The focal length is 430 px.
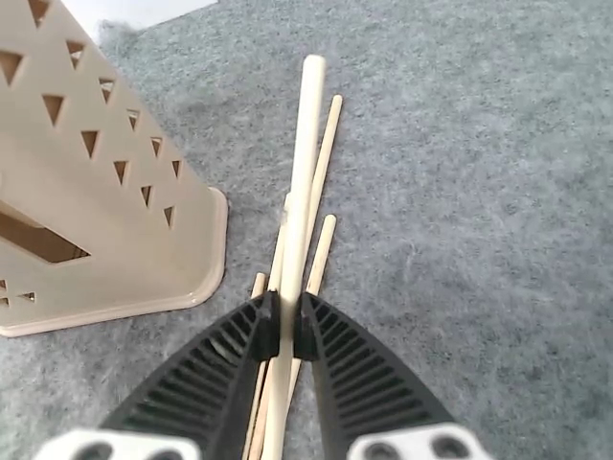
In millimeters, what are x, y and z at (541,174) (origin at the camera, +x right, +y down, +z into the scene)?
(103, -26, 199)

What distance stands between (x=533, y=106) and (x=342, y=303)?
0.14 metres

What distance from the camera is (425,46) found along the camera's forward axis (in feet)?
0.86

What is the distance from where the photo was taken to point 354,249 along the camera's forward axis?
207 mm

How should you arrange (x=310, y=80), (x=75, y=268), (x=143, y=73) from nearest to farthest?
(x=310, y=80), (x=75, y=268), (x=143, y=73)

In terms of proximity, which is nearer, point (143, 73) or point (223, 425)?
point (223, 425)

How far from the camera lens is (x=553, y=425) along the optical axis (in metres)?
0.15

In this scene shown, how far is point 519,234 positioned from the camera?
188mm

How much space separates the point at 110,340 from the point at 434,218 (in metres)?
0.17

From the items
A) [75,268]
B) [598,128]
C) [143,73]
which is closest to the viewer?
[75,268]

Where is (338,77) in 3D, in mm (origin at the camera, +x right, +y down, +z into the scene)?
(14, -97, 272)

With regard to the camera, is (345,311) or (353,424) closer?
(353,424)

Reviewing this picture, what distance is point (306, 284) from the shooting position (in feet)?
0.68

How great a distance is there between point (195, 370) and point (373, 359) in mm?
39

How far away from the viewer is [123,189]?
0.16 meters

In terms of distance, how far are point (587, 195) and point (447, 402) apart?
0.352 feet

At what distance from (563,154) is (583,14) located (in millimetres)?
100

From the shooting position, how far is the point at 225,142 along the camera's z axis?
0.27 meters

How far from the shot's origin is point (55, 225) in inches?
5.98

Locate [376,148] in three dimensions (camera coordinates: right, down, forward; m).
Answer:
(0.033, -0.045, 0.235)

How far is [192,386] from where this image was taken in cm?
8.9

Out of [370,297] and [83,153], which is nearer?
[83,153]

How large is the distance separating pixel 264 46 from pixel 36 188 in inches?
8.62
